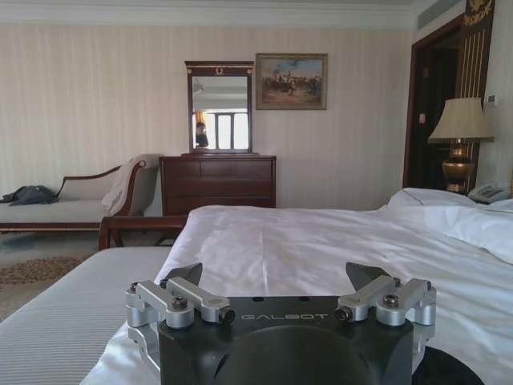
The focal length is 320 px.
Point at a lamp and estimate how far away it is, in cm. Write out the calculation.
Pixel: (462, 127)
Edges: (444, 174), (479, 98)
Apparent span = √((479 - 444)² + (174 - 98)²) = 84 px
True span ≈ 59.0 cm
Depth = focal length × true span / apparent span = 320 × 59.0 / 84 = 224.8 cm
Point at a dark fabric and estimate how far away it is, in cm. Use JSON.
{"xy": [27, 194], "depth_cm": 321.4}
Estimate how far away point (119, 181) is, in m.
3.033
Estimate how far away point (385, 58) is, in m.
3.528
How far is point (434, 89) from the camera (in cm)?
338.8
